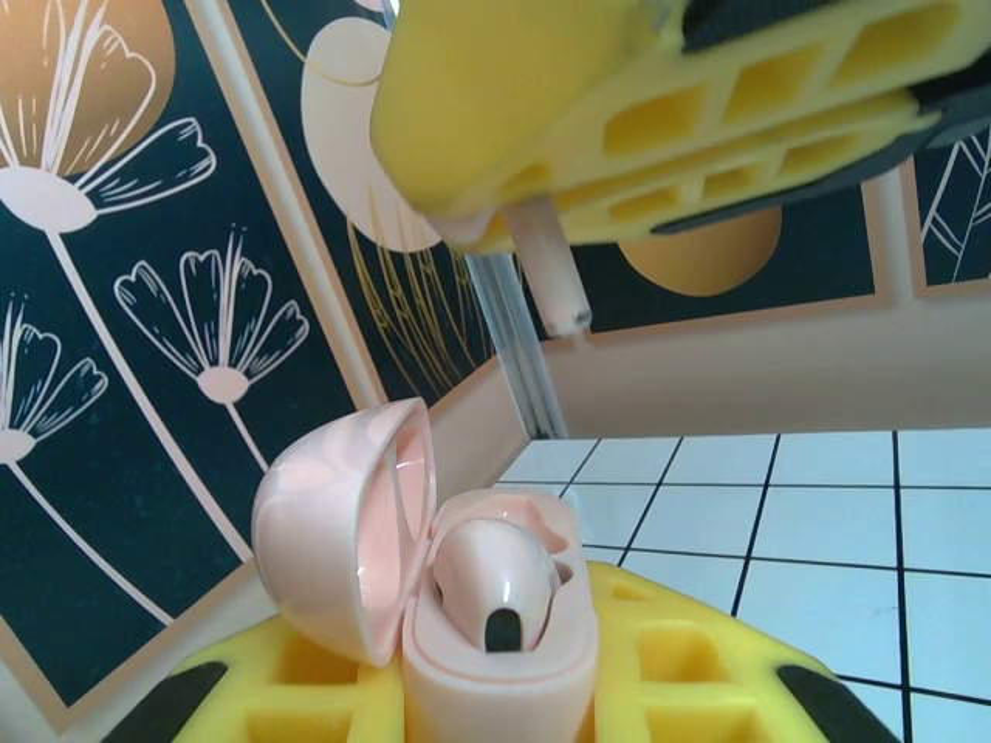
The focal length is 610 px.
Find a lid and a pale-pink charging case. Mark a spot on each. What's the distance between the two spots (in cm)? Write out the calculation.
Lid: at (346, 502), depth ≈ 6.0 cm
Pale-pink charging case: at (349, 537), depth ≈ 5.8 cm
Offset in the image plane ≈ 0.3 cm
Depth offset = 6.0 - 5.8 = 0.2 cm
Total distance = √(offset in the image plane² + depth offset²) = √(0.3² + 0.2²) = 0.4 cm
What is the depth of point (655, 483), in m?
0.612
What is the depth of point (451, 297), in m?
0.741
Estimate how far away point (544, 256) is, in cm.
7.6
